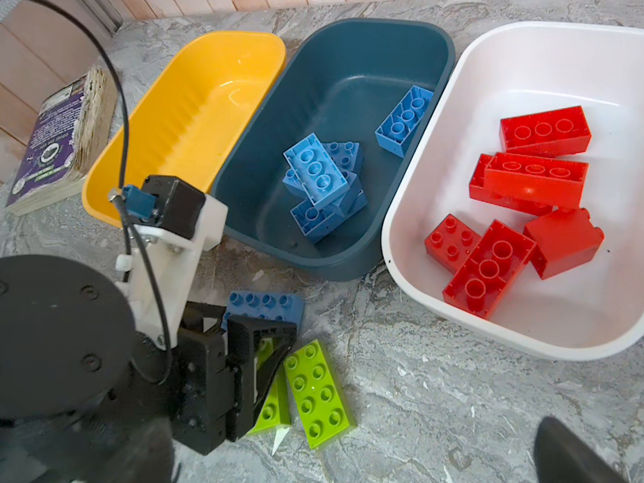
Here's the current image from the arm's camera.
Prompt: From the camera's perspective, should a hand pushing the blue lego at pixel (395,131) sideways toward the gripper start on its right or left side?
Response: Right

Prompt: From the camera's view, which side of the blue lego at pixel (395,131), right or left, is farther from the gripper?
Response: Right

